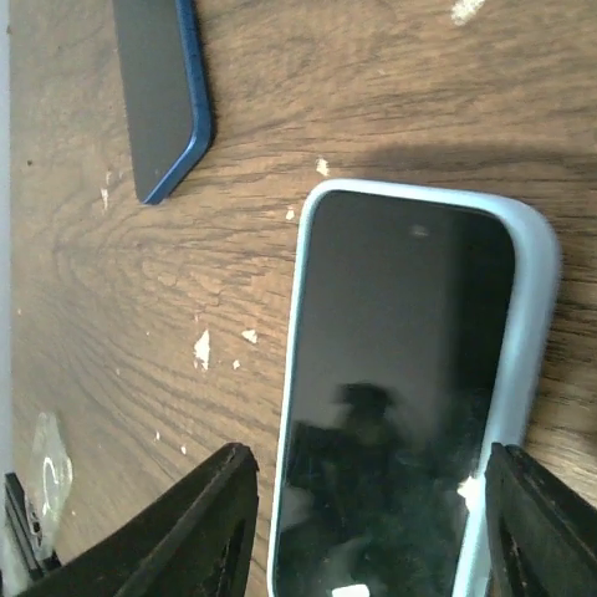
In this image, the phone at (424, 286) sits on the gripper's right.
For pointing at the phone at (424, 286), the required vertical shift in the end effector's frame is up.
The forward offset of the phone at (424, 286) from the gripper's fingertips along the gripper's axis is 3.4 centimetres.
